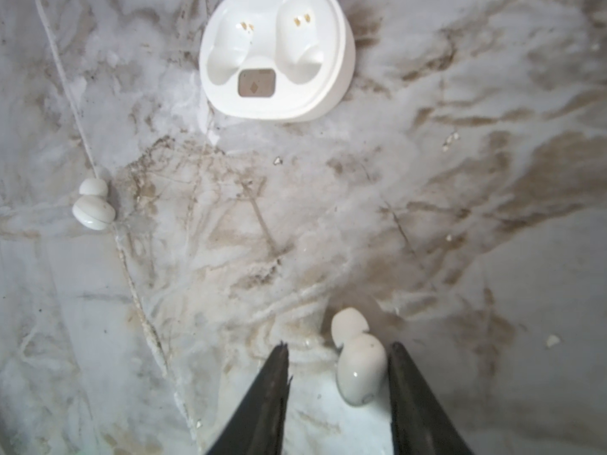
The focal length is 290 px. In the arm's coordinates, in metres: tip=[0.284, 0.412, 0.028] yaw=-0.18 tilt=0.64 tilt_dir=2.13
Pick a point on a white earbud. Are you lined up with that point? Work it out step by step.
White earbud: at (361, 369)
Where the gripper would land if it went straight down: (340, 360)
Gap right in the image ~ 0.009 m
Gap up in the image ~ 0.001 m
Image right, in the arm's axes = (cos(yaw), sin(yaw)) = (cos(-0.18), sin(-0.18)) = (0.984, -0.179)
Image up, in the arm's axes = (-sin(yaw), cos(yaw)) = (0.179, 0.984)
Move = gap right * image right + gap up * image up = 0.009 * (0.984, -0.179) + 0.001 * (0.179, 0.984) = (0.009, -0.001) m
Goal = tip + move = (0.284, 0.412) + (0.009, -0.001) = (0.293, 0.411) m
Distance to move = sqrt(0.009**2 + (-0.001)**2) = 0.009 m
Lined up (within 0.02 m)? 0.009 < 0.02, so yes
